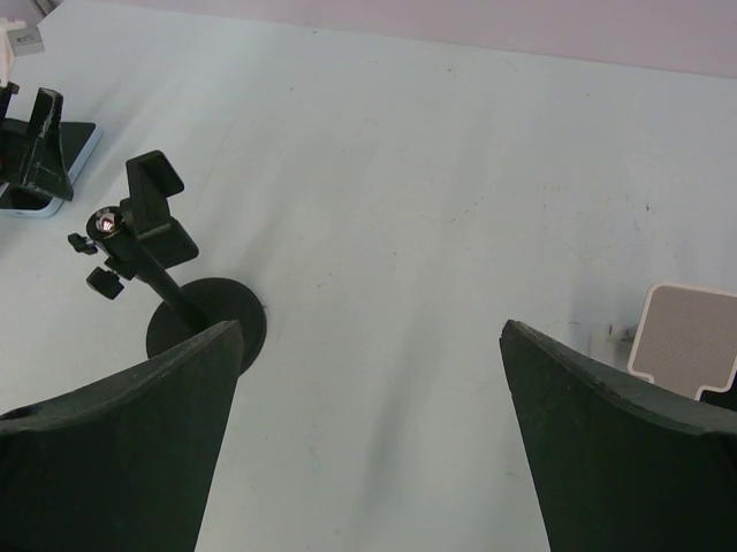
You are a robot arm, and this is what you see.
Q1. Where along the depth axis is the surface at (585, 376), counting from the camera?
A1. about 0.095 m

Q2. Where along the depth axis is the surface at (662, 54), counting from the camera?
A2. about 0.556 m

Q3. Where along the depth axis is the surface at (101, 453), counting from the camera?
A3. about 0.075 m

